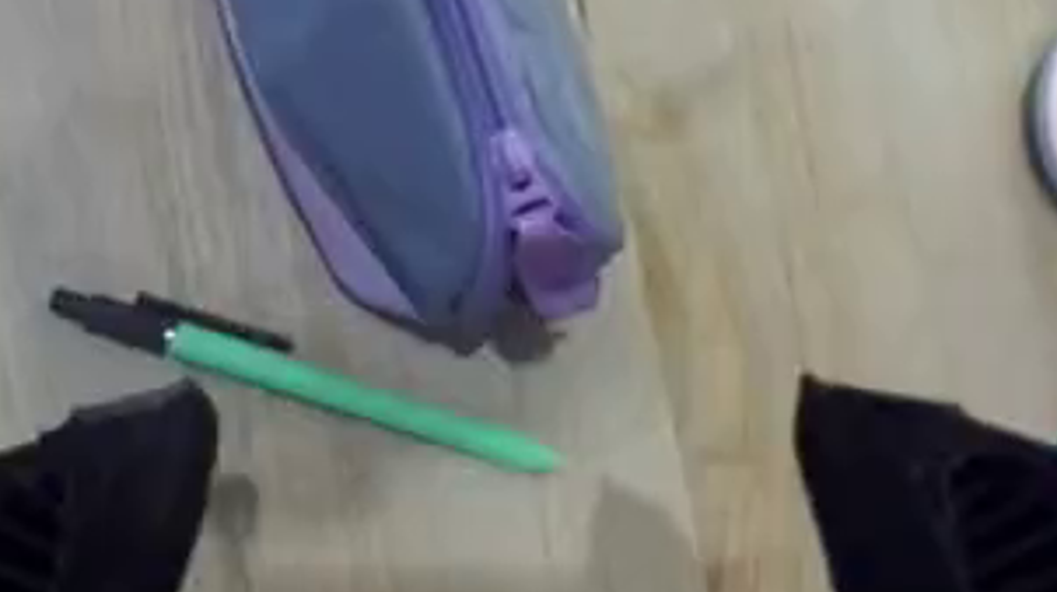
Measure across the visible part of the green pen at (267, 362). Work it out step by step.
Physical size ≈ 14.5 cm
Edge pixels: (55, 295), (559, 456)
Size in the image = sqrt((559 - 55)^2 + (456 - 295)^2) = 529 px
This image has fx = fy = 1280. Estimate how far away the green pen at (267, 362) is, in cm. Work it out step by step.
Distance = focal length * physical size / size in the image = 1280 * 14.5 / 529 = 35.1 cm
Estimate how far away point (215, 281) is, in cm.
35.7
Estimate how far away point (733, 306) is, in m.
0.39
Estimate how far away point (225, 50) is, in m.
0.36
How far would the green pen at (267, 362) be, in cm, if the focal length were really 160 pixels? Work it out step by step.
Distance = focal length * physical size / size in the image = 160 * 14.5 / 529 = 4.4 cm
